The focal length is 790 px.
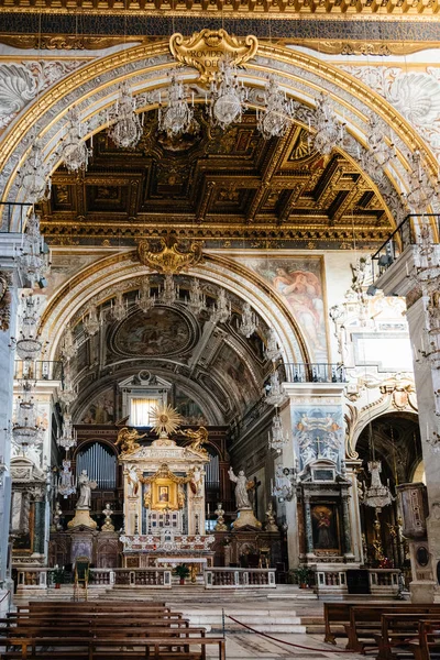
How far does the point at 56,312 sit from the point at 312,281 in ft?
23.8

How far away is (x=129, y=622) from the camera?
321 inches

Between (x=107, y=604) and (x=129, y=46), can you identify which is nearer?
(x=107, y=604)

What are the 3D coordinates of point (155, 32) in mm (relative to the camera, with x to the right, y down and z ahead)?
(-1231, -5693, 15141)

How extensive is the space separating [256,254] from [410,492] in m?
10.2

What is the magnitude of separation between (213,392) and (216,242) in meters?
10.5

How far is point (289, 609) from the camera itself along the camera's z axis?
1445cm

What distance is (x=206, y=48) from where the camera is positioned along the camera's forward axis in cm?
1493

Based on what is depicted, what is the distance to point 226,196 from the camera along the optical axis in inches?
854

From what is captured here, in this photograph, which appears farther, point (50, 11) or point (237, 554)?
point (237, 554)

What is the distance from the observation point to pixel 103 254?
22156 millimetres

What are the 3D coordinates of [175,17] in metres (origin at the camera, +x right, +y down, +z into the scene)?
(-0.86, -6.03, 15.25)

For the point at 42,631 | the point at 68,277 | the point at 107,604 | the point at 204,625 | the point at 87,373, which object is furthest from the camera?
the point at 87,373

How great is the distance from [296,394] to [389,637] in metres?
13.1

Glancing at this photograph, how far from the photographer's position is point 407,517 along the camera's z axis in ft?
46.3

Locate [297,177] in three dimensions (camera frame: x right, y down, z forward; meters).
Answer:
(2.01, -3.96, 20.55)

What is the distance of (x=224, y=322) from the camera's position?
82.2 feet

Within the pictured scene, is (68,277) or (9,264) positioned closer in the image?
(9,264)

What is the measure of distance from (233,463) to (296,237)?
38.9ft

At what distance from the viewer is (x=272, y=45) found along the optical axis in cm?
1523

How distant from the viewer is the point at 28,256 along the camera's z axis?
1306 centimetres

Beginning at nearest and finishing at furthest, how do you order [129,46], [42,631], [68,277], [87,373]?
[42,631] < [129,46] < [68,277] < [87,373]

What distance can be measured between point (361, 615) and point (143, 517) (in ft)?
56.8
